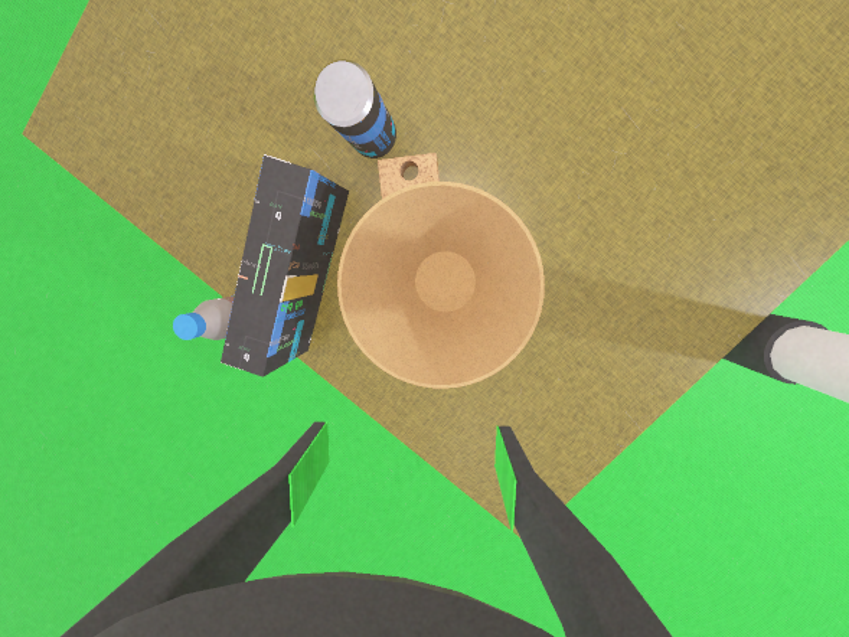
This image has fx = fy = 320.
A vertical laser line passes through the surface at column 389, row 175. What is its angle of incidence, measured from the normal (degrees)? 0°
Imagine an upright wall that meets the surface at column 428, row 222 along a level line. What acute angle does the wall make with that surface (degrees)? 30°
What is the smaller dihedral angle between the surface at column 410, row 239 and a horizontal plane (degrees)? 60°
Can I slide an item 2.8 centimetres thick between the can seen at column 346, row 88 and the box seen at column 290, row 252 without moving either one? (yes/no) yes
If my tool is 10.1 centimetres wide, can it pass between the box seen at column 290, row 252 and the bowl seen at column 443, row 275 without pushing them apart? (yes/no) no
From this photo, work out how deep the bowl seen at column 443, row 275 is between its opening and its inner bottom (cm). 11.9 centimetres
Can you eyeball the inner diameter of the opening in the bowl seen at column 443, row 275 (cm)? 22.4 centimetres
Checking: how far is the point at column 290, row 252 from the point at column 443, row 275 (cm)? 20.7 centimetres
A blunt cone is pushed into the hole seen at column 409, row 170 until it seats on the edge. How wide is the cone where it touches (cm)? 2.6 centimetres
